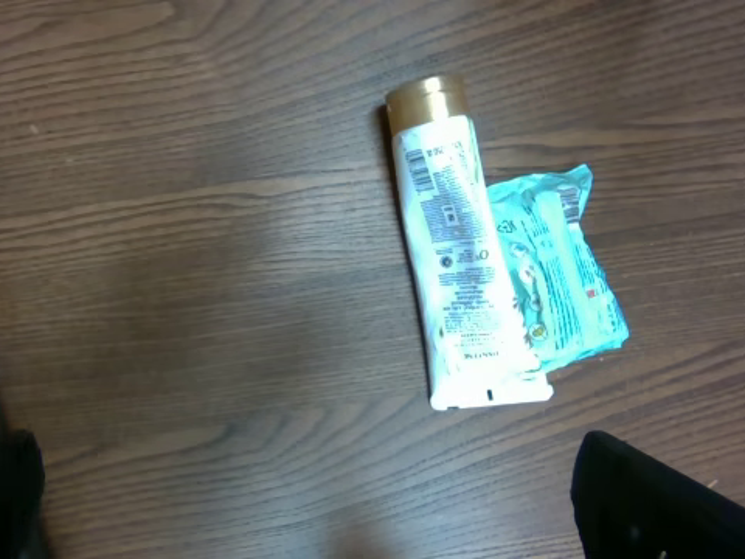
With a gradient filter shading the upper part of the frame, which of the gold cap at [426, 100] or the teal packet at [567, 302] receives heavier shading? the gold cap
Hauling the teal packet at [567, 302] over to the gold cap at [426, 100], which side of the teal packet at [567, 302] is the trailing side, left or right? right
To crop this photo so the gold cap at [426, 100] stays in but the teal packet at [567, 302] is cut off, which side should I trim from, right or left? right
